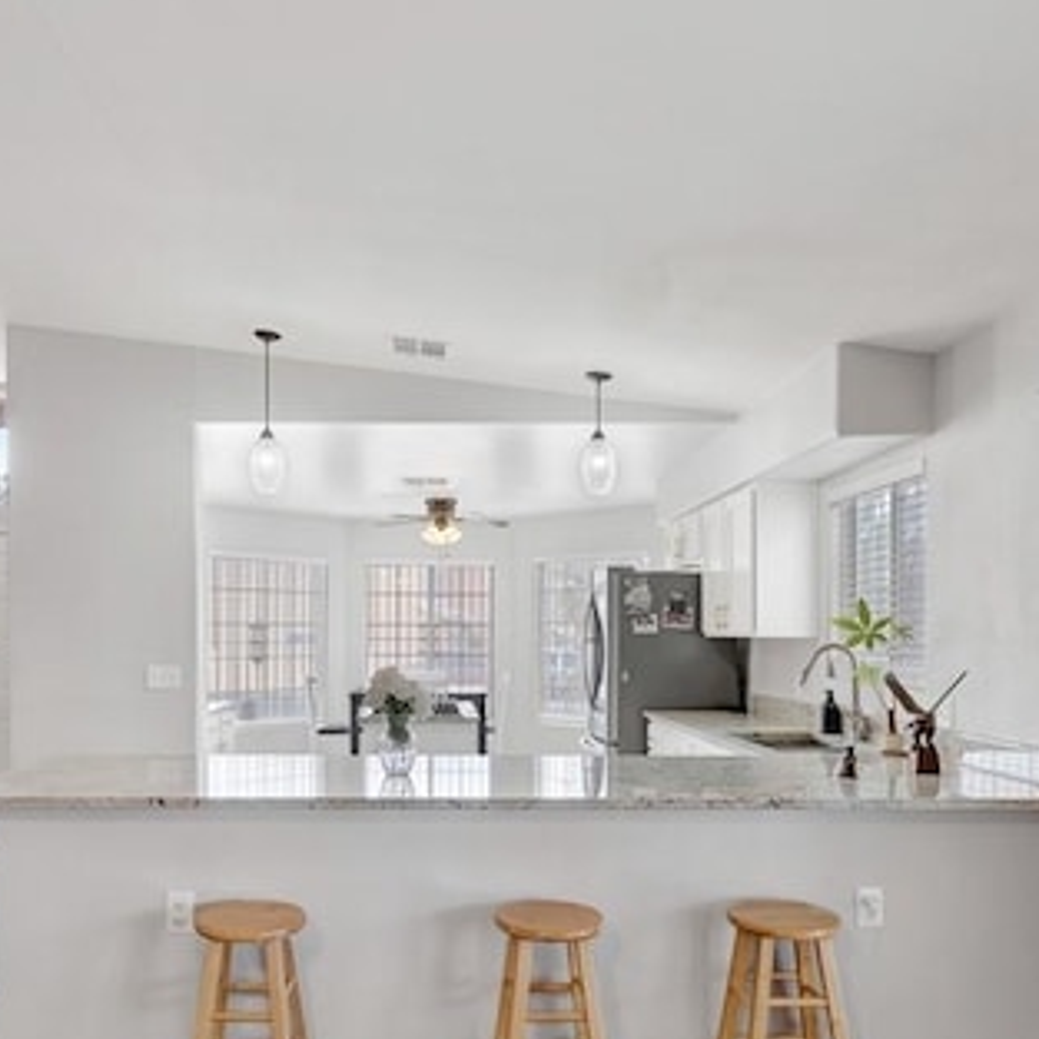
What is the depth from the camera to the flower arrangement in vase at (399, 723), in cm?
300.8
